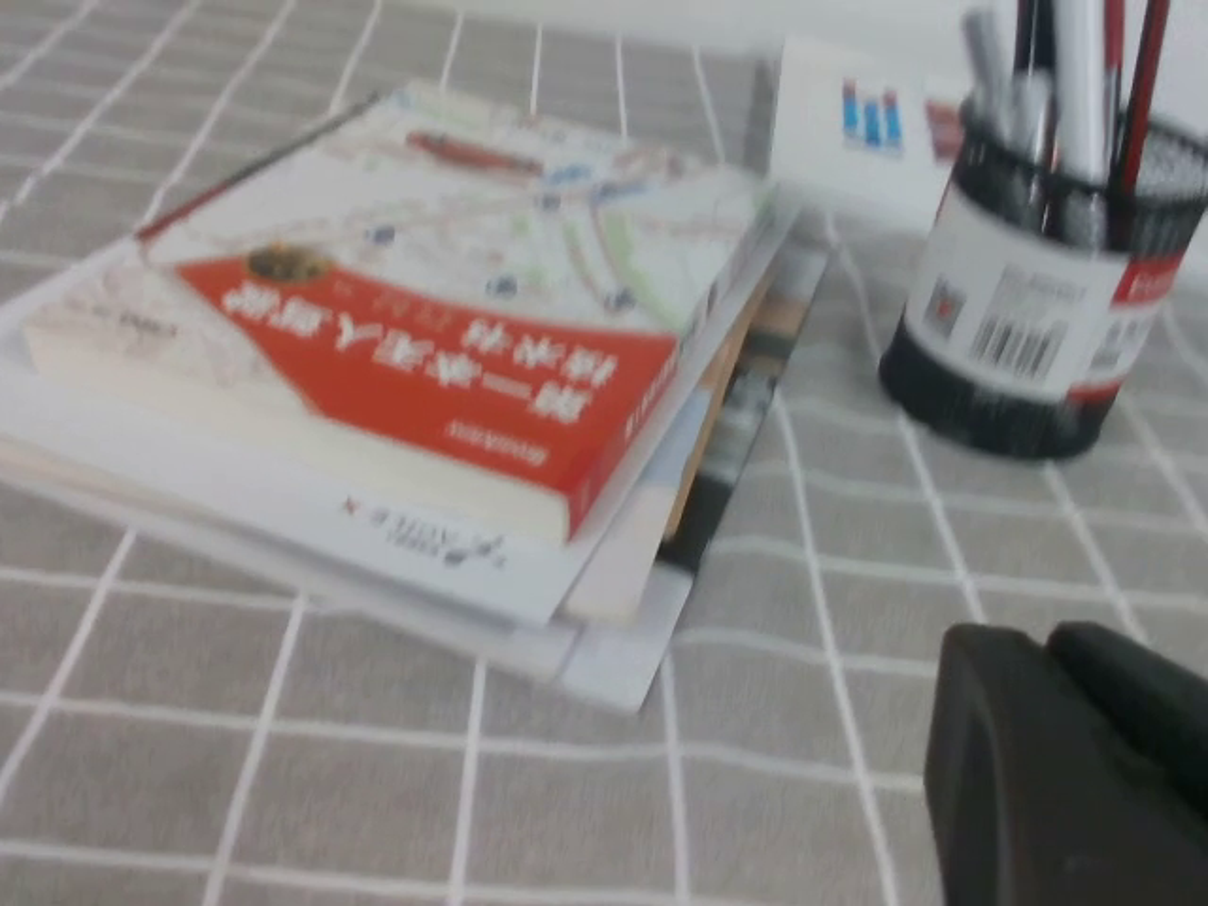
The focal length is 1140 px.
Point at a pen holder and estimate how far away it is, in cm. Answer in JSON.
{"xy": [1046, 272], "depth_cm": 36.9}
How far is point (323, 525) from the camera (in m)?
0.311
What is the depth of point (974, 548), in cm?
36.6
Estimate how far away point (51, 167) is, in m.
0.488
